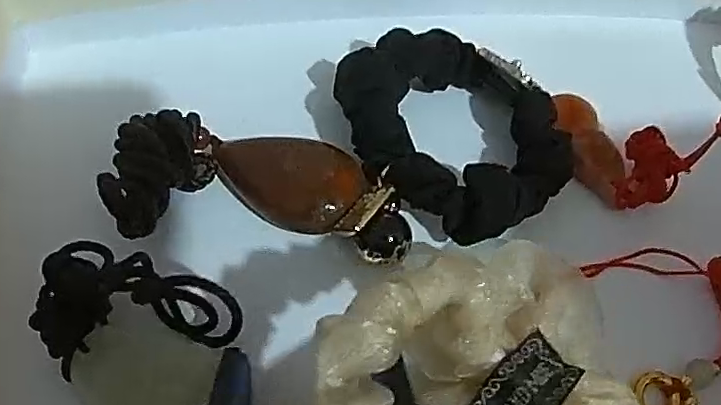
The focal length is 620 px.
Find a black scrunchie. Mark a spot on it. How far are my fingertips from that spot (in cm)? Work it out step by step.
Where the fingertips would meet: pixel (307, 376), depth: about 13.1 cm
Black scrunchie: pixel (378, 76), depth: about 15.5 cm
Ahead = object depth - fingertip depth = 15.5 - 13.1 = 2.4 cm
Right of the fingertips: about 1.8 cm
Down from the fingertips: about -7.0 cm
Total distance = sqrt(ahead^2 + right^2 + down^2) = sqrt(2.4^2 + 1.8^2 + (-7.0)^2) = 7.6 cm
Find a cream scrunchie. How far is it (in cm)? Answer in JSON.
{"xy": [450, 311], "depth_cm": 11.5}
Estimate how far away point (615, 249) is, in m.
0.147
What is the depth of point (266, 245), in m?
0.149
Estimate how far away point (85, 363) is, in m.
0.126
